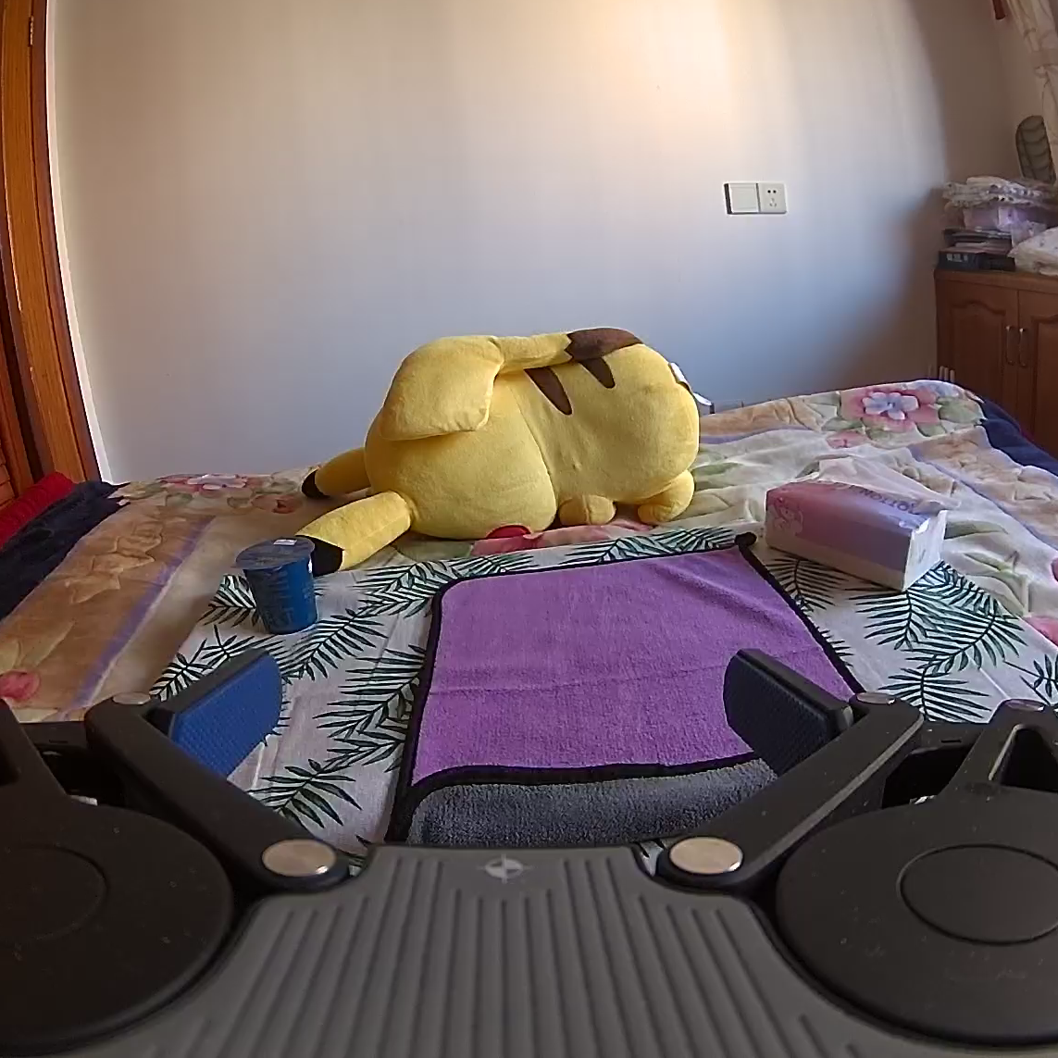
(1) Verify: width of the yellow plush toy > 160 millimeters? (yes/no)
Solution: Yes.
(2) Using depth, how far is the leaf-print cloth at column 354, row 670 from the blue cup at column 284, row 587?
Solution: 99 millimeters.
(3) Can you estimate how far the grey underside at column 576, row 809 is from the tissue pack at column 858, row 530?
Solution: 359 millimeters.
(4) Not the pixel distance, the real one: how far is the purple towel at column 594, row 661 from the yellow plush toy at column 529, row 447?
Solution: 331 millimeters.
